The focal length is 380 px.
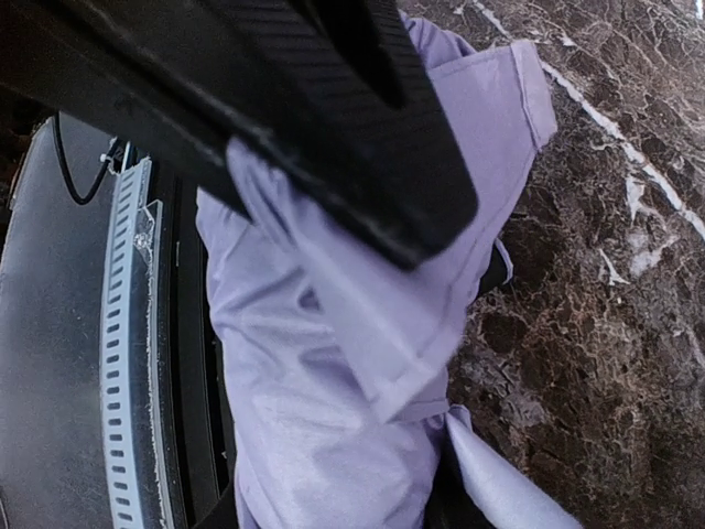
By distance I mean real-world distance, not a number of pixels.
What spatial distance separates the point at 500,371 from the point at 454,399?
2.0 cm

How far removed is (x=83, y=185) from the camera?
326 millimetres

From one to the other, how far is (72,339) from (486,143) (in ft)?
1.070

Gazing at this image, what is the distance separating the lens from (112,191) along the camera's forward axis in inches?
11.25

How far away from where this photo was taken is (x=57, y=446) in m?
0.233

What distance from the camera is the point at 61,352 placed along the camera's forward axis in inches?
10.24

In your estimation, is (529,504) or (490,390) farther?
(490,390)

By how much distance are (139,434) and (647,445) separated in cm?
25.8

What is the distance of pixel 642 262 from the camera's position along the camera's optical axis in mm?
116

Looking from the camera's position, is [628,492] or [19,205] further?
[19,205]

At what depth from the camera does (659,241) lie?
11.4 cm

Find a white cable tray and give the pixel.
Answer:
(127, 332)

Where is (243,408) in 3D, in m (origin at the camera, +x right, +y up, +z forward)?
(-0.017, -0.025, 0.061)

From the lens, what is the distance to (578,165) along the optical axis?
137 millimetres

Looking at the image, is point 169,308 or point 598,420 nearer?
point 598,420

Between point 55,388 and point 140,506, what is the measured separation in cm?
15.2

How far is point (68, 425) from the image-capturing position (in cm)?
23.1

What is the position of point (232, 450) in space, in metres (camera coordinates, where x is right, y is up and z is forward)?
(-0.054, -0.091, 0.166)
